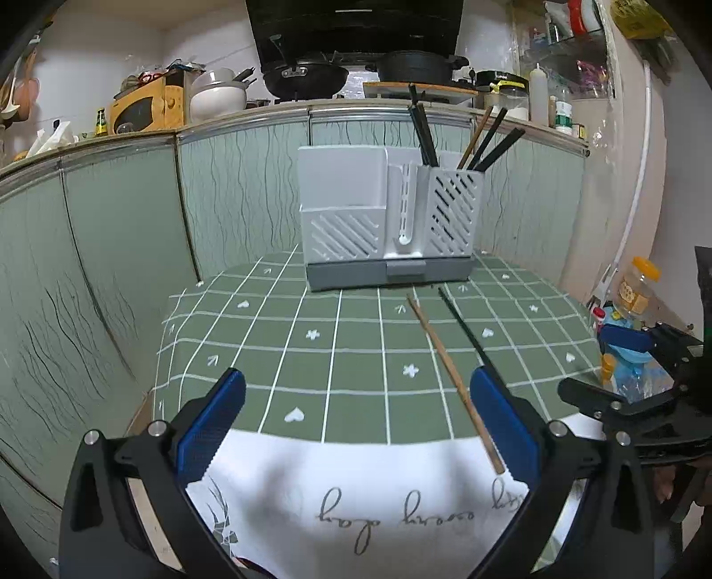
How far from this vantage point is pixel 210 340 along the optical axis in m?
0.268

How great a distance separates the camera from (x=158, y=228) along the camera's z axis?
63.8cm

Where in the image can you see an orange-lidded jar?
(637,285)

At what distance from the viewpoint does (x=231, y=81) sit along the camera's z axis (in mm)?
564

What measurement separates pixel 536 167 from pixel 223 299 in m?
0.862

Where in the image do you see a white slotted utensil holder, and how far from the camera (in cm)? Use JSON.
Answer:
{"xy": [387, 218], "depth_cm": 33.0}

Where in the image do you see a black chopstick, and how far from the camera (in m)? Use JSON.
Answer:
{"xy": [463, 325], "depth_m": 0.293}

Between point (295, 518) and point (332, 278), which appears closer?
point (295, 518)

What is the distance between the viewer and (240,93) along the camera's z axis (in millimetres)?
615

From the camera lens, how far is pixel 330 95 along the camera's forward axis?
830 millimetres

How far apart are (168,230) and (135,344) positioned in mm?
365

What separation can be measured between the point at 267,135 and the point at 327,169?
496 mm

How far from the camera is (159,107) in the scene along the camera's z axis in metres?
0.670

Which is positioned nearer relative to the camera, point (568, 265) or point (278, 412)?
point (278, 412)

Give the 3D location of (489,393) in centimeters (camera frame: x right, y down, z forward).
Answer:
(5.1, 3.7, 9.1)

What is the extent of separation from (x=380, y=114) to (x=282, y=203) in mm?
374

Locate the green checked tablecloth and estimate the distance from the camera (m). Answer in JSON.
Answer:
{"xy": [312, 356], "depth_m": 0.256}

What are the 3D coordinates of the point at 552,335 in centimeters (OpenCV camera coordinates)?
(24.2, 4.9, 27.4)

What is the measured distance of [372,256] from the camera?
0.349 metres

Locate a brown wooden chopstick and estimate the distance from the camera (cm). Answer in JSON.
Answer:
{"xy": [450, 370], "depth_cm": 23.6}

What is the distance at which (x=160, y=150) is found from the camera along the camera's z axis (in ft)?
1.886

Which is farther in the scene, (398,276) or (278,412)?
(398,276)
